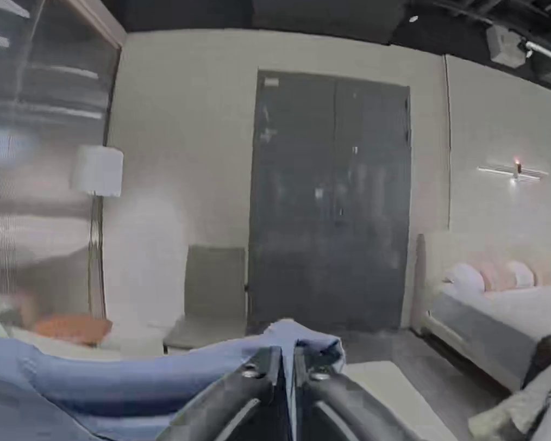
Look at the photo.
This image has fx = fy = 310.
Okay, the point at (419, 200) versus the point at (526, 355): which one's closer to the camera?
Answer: point at (526, 355)
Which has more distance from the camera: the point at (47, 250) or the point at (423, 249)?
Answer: point at (423, 249)
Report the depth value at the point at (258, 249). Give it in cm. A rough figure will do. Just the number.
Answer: 263
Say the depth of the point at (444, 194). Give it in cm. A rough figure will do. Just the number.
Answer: 268
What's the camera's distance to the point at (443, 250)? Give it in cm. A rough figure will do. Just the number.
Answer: 247
